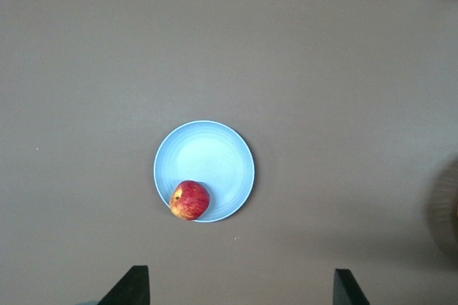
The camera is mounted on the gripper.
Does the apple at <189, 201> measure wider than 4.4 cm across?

yes

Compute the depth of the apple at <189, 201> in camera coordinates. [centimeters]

roughly 57.8 cm

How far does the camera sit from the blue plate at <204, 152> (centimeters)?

roughly 62.7 cm

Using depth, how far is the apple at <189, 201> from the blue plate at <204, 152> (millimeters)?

roughly 106 mm

